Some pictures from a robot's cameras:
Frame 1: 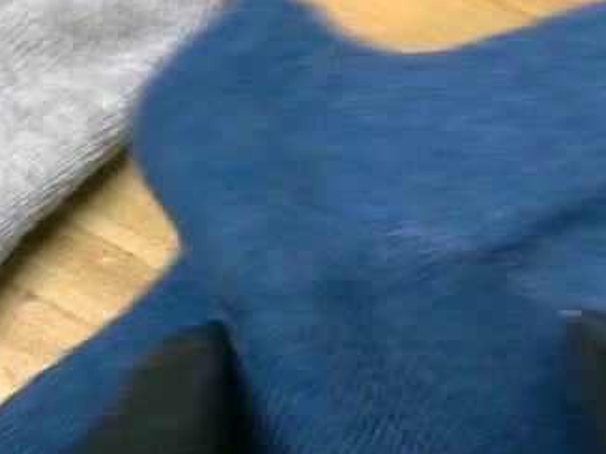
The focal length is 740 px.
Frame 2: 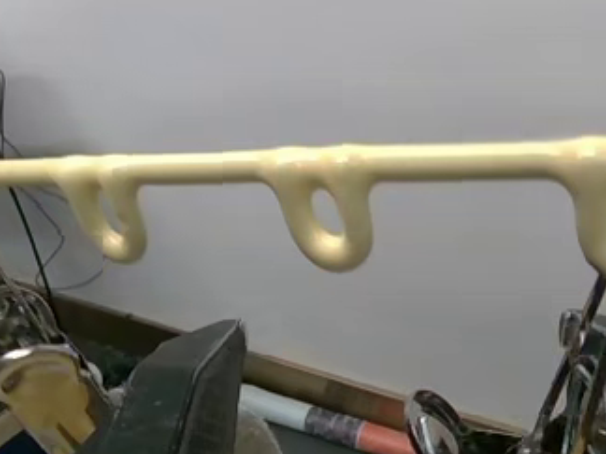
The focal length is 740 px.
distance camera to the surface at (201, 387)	7.9 cm
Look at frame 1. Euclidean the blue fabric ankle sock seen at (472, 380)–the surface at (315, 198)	3.6 cm
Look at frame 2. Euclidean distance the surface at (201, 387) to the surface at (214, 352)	0.9 cm
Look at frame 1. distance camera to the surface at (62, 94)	13.8 cm
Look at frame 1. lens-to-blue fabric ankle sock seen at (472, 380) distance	9.9 cm
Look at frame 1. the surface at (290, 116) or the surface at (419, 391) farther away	the surface at (290, 116)
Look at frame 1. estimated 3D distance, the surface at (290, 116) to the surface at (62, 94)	4.4 cm
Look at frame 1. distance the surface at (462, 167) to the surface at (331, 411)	4.9 cm
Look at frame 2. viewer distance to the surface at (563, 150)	8.3 cm
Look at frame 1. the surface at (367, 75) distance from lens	13.8 cm
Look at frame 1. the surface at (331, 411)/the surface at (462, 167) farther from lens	the surface at (462, 167)
